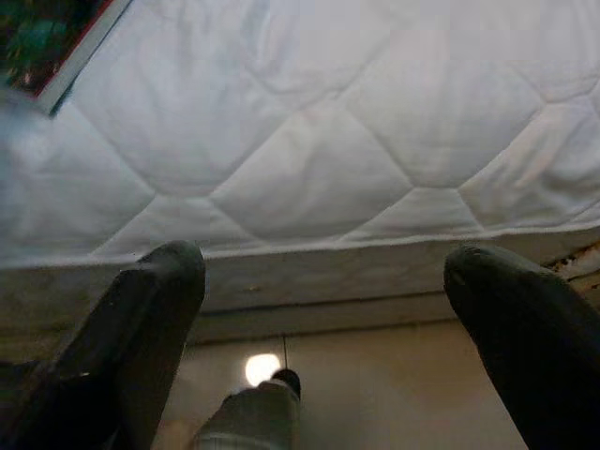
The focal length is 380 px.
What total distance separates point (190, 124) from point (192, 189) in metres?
0.045

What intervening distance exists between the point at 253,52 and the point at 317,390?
0.598 metres

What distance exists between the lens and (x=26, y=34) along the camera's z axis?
242 millimetres

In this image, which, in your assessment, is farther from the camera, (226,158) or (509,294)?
(226,158)

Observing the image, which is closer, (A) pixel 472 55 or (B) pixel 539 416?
(B) pixel 539 416

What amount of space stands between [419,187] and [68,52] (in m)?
0.258

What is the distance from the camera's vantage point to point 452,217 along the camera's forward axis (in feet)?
1.003

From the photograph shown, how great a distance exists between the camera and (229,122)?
0.253m

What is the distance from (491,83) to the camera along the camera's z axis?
26.8 cm

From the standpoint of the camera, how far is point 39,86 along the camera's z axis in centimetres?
23.2

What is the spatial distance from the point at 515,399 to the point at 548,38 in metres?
0.300

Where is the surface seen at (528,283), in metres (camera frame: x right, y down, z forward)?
(0.044, 0.012, 0.071)

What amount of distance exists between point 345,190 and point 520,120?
0.138 metres

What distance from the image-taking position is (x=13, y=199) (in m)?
0.254

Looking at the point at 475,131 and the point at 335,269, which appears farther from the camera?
the point at 335,269

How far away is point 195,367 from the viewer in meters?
0.699

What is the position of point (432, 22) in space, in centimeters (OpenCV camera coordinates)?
(9.9, -14.6, 27.4)

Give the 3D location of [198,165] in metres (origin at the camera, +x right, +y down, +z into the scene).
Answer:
(-0.068, -0.038, 0.256)

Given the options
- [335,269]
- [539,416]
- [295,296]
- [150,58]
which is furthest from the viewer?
[295,296]

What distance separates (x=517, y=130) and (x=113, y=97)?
0.935 feet

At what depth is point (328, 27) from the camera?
0.883ft

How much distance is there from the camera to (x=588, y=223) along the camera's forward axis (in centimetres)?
33.6

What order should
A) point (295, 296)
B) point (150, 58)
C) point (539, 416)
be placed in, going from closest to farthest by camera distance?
point (539, 416) < point (150, 58) < point (295, 296)
